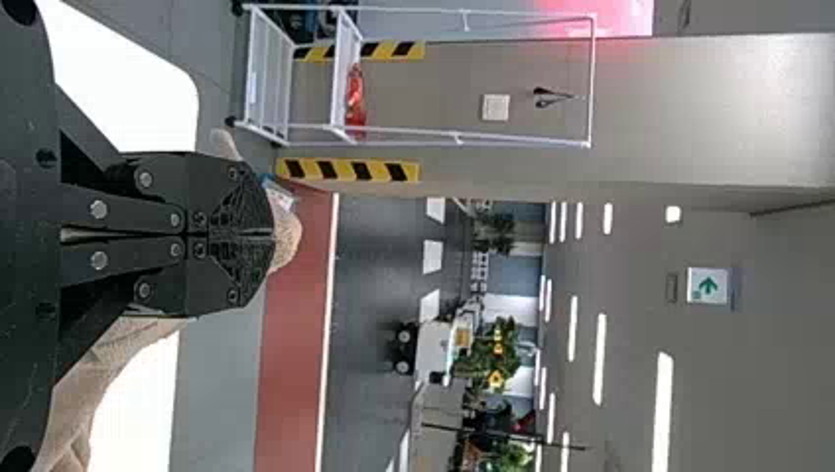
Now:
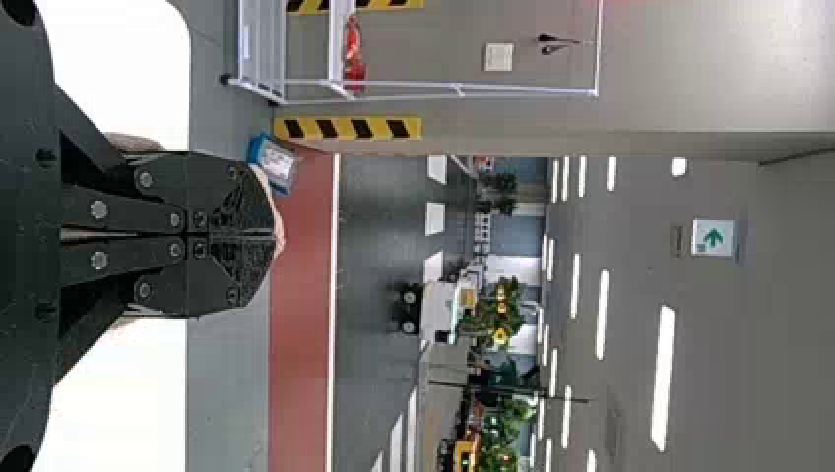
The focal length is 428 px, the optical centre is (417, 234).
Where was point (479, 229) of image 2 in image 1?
[477, 267]
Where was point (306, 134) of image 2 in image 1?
[306, 174]
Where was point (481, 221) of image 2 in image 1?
[479, 259]
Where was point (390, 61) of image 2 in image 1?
[391, 108]
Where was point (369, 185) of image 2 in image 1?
[367, 223]
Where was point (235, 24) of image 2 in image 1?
[243, 70]
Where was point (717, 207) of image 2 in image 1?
[713, 255]
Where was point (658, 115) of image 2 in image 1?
[650, 166]
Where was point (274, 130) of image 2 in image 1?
[276, 170]
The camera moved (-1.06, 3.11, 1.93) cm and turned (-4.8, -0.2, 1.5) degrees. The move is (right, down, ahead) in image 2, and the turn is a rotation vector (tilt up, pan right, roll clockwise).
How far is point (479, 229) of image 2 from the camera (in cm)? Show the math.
Same point in image 1: (477, 267)
Lens distortion: small
Without the rotation = (477, 267) rotated by (4.8, 0.2, -1.5) degrees = (479, 229)
Shift in x = 479 − 479 = 0 px, too small to triangulate
Depth ≈ 1543.3 cm
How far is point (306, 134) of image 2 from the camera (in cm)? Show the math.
Same point in image 1: (306, 174)
Lens distortion: small
Without the rotation = (306, 174) rotated by (4.8, 0.2, -1.5) degrees = (304, 140)
Shift in y = 140 − 134 = 6 px, too small to triangulate
Depth ≈ 224.5 cm
